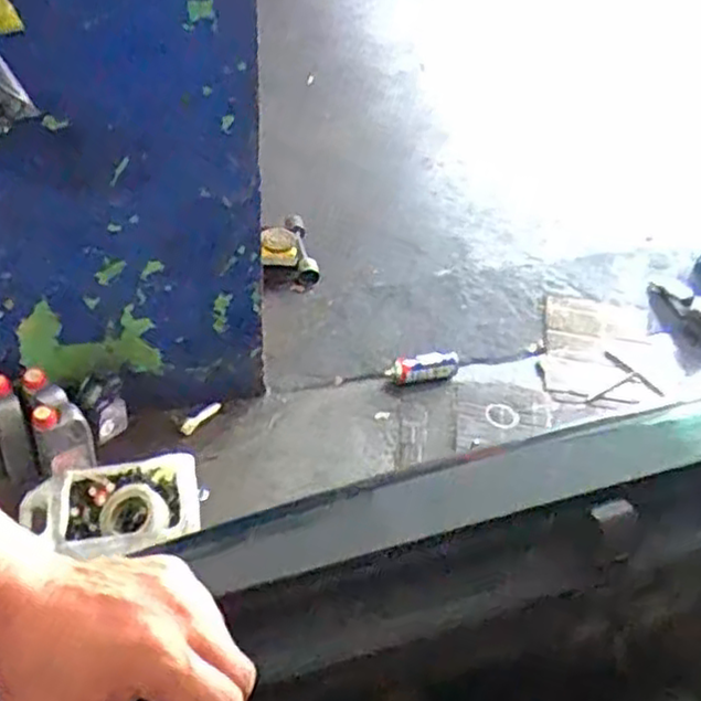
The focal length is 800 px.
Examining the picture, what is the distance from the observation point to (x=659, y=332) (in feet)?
7.488

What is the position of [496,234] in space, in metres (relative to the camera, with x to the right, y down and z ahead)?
(0.453, -0.362, 2.524)

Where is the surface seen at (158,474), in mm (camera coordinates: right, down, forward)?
(-394, 253, 1624)

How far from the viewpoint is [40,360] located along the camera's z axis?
1.704m

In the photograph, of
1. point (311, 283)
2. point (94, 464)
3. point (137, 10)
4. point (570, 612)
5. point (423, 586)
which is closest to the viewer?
point (423, 586)

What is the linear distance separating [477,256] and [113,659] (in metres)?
2.098

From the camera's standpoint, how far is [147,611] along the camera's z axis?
36.6cm

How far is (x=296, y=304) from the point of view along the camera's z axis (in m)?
2.245

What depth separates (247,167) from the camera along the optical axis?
1.639 m

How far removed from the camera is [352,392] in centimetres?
203.4

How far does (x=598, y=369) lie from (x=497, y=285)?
363 mm

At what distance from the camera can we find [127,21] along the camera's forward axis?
4.509ft

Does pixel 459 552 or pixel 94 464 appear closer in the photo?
pixel 459 552

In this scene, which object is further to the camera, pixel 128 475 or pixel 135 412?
pixel 135 412

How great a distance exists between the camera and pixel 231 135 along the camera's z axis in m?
1.551

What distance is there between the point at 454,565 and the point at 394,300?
1.868 meters

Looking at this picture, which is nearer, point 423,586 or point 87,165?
point 423,586

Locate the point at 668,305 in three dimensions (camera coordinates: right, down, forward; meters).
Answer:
(0.897, -0.128, 2.316)

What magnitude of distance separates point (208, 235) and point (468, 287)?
93.6 centimetres

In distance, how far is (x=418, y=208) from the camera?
2.791m

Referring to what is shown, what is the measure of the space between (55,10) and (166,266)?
567 mm

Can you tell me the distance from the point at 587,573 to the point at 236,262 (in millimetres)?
1369

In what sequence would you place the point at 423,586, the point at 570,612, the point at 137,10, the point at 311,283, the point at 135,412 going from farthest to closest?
the point at 311,283, the point at 135,412, the point at 137,10, the point at 570,612, the point at 423,586
